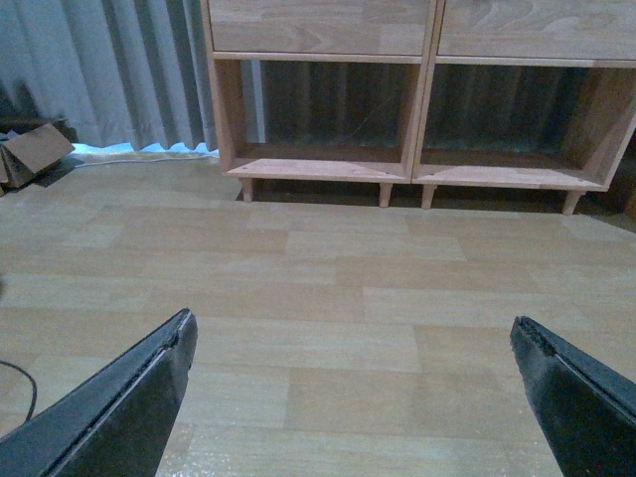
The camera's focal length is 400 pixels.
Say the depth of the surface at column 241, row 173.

about 130.2 cm

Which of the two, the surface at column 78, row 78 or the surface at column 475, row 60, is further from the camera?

the surface at column 78, row 78

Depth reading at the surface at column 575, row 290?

about 94.0 cm

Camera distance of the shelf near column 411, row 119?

about 119.1 cm

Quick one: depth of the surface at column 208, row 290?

about 92.6 cm

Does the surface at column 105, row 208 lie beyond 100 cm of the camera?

yep

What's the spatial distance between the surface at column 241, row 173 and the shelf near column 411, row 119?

about 56.2 cm

